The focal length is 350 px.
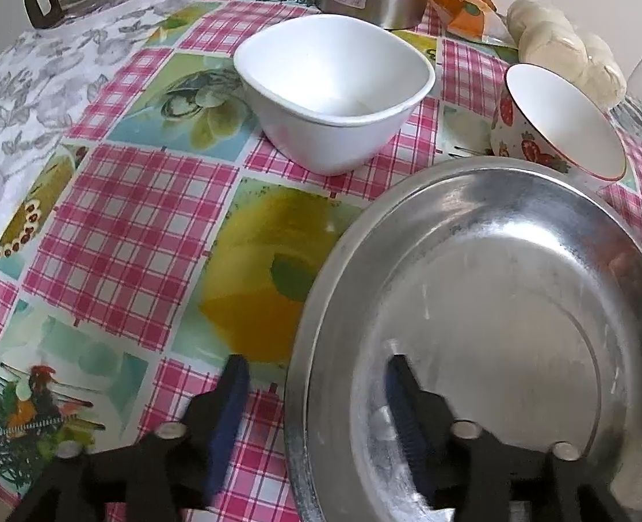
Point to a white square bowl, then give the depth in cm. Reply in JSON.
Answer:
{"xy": [333, 86], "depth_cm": 24.7}

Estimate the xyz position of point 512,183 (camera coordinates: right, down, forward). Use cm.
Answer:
(9.9, -4.1, 16.2)

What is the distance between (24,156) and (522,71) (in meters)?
0.418

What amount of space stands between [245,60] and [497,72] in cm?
26.7

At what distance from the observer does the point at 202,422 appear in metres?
0.075

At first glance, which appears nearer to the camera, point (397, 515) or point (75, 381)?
point (397, 515)

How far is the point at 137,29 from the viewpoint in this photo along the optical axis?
299 mm

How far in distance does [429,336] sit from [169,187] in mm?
179

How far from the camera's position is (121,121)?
23.5cm

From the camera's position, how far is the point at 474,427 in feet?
0.239

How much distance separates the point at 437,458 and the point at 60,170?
29.5 centimetres

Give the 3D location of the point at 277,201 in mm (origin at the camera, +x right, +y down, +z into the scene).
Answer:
(-26, -36, 212)

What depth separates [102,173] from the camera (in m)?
0.214

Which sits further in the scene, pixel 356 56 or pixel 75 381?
pixel 356 56

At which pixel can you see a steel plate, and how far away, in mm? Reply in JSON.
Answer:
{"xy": [489, 293], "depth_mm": 169}

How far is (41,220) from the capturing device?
0.195m

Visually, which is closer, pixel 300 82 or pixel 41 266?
pixel 41 266

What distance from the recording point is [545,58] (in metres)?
0.277

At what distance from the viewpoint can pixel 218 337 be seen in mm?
176
